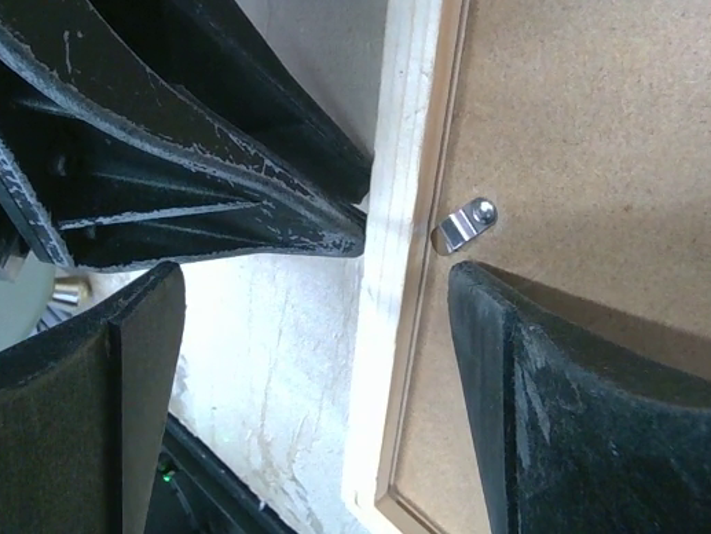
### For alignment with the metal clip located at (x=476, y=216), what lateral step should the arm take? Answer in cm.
Right: 3.8 cm.

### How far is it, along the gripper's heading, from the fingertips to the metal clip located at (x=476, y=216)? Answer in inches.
0.3 in.

